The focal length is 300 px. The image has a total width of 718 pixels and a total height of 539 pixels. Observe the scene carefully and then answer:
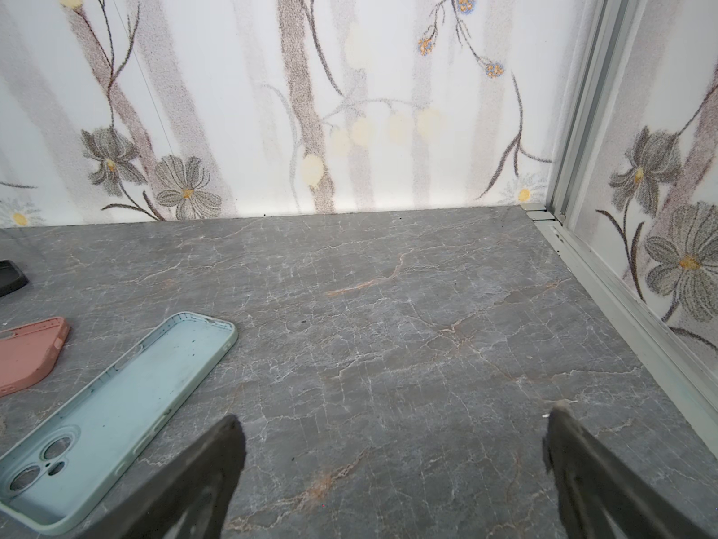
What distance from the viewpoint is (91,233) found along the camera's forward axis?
0.489m

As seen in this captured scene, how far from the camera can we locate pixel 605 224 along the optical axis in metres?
0.376

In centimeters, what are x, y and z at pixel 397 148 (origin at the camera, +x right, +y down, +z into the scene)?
(6.1, -17.4, 45.8)

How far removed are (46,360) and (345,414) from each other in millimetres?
261

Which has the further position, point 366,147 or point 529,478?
point 366,147

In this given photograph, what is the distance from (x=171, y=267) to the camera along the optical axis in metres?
0.397

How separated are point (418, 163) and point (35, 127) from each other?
1.826 ft

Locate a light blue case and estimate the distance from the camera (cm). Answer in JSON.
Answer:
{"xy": [105, 425], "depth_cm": 24.3}

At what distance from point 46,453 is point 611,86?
2.085ft

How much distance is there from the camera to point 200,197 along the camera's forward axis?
0.524 metres

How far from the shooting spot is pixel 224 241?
43.4 cm

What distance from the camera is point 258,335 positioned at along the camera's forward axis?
0.294 metres

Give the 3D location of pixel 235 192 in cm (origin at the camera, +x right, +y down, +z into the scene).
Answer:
(-19.6, -11.8, 51.5)

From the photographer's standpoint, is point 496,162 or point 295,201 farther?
point 295,201

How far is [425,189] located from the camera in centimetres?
48.5

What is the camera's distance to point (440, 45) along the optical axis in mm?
384

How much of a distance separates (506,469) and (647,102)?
388mm

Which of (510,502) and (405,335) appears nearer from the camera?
(510,502)
